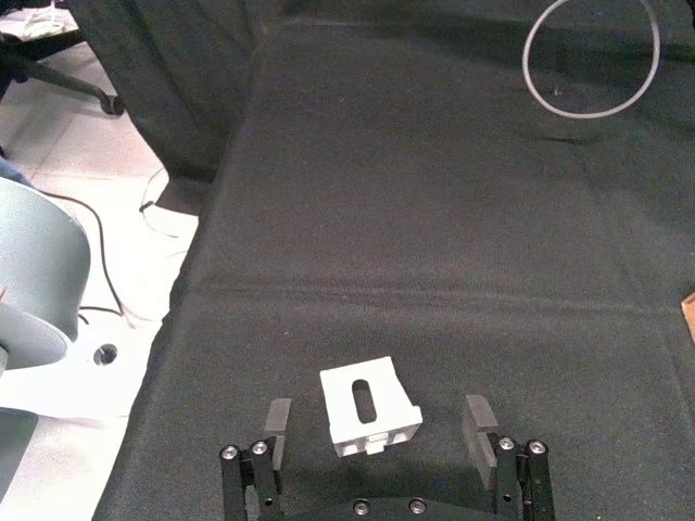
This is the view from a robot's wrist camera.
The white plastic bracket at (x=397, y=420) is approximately 0.033 m in width.
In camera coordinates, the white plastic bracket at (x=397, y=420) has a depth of 0.160 m.
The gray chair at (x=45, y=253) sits 0.246 m from the camera.
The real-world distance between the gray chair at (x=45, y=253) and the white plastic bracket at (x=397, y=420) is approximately 0.222 m.
